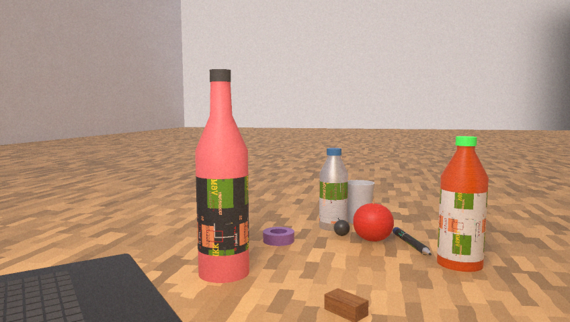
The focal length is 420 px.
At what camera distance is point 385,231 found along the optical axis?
75.8 cm

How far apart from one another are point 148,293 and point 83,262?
0.174 metres

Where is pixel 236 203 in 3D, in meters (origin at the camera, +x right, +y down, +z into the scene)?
(-0.068, 0.060, 0.593)

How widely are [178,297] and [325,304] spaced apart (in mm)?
193

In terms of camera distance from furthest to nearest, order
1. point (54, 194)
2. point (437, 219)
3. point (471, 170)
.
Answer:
point (54, 194)
point (437, 219)
point (471, 170)

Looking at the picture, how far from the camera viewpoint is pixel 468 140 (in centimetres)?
63.4

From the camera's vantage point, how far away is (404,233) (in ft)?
2.584

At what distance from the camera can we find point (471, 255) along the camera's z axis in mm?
636

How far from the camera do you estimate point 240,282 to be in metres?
0.600

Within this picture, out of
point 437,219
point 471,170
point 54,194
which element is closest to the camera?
point 471,170

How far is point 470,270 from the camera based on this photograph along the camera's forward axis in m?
0.639

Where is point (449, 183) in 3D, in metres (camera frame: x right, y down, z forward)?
(0.249, 0.034, 0.639)

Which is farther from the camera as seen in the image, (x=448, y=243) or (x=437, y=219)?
(x=437, y=219)

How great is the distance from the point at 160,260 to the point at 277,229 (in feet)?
0.728

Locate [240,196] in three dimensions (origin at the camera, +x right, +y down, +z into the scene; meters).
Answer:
(-0.063, 0.051, 0.597)

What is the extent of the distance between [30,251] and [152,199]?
42.6 cm

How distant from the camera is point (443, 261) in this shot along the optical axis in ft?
2.162

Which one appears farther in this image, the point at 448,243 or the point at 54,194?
the point at 54,194

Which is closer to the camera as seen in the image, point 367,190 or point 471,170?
point 471,170

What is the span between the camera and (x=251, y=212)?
3.302 feet

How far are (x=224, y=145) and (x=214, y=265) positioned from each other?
0.171 m

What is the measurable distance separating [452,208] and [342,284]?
0.206m

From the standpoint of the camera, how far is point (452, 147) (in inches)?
105.33
